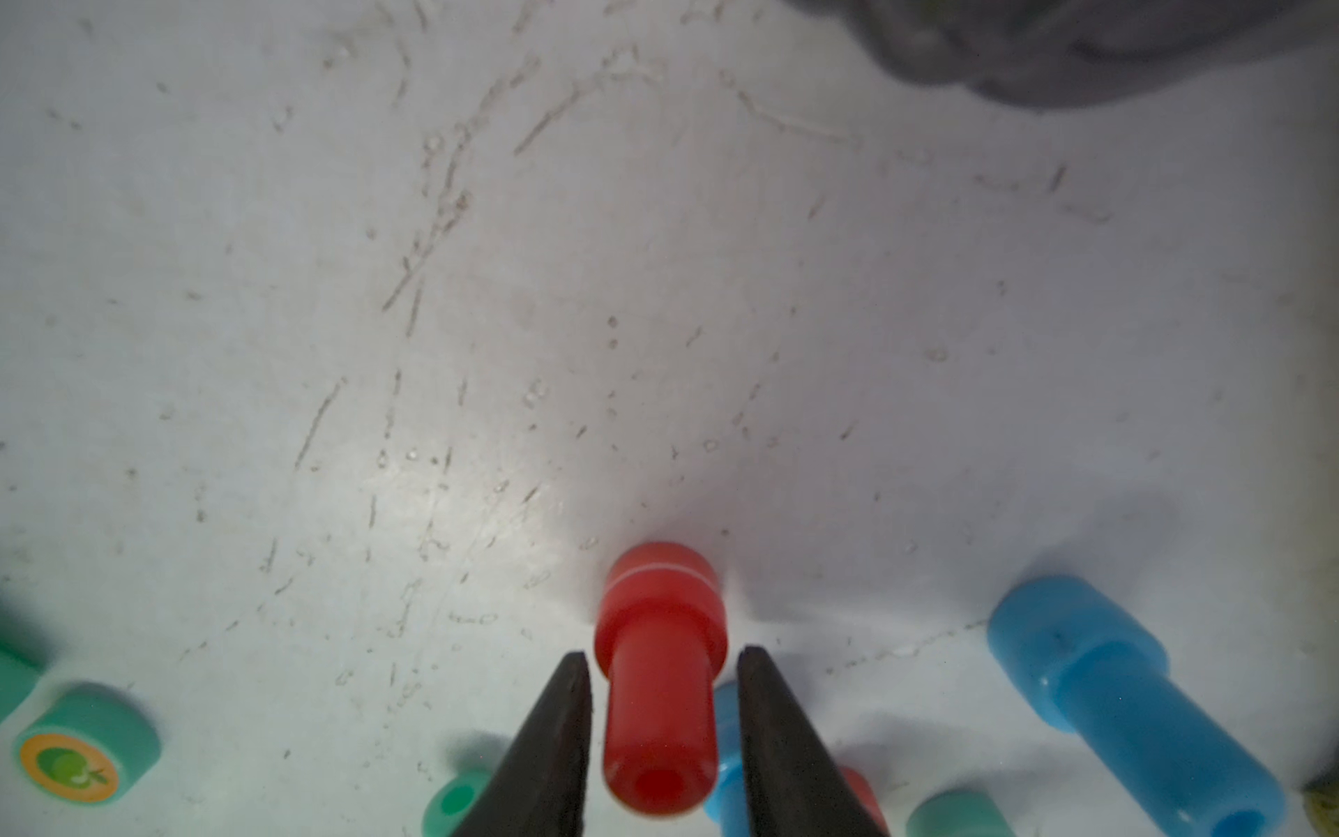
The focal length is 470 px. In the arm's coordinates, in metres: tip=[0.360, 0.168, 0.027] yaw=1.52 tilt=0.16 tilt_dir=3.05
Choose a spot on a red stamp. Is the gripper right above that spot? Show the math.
Red stamp: at (655, 688)
Going straight down, the gripper lands at: (664, 675)
Gap right in the picture ≈ -0.002 m
Gap up in the picture ≈ 0.014 m, ignoring height (the point only appears below the landing spot because of the viewpoint)
Picture right, in the arm's axes = (cos(yaw), sin(yaw)) = (cos(1.52), sin(1.52)) = (0.051, 0.999)
Picture up, in the arm's axes = (-sin(yaw), cos(yaw)) = (-0.999, 0.051)
Move = gap right × picture right + gap up × picture up = -0.002 × (0.051, 0.999) + 0.014 × (-0.999, 0.051) = (-0.014, -0.001) m
Goal = tip + move = (0.360, 0.168) + (-0.014, -0.001) = (0.346, 0.167) m
Distance to move = √((-0.014)² + (-0.001)²) = 0.014 m
Lined up (within 0.02 m)? 0.014 < 0.02, so yes
